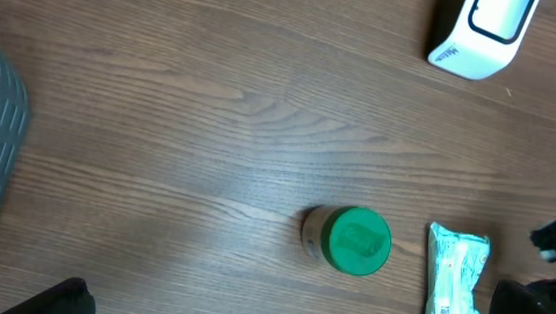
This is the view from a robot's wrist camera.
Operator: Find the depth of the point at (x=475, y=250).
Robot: ~46.3 cm.
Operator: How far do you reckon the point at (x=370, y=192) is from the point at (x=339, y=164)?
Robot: ~5.2 cm.
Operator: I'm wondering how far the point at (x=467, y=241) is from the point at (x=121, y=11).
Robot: ~48.4 cm.
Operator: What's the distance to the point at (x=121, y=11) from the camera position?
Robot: ~40.8 cm.
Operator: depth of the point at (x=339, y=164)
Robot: ~45.0 cm.
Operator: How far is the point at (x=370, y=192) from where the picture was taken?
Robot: ~45.6 cm.
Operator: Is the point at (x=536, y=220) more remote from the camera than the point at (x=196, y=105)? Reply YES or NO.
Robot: YES.
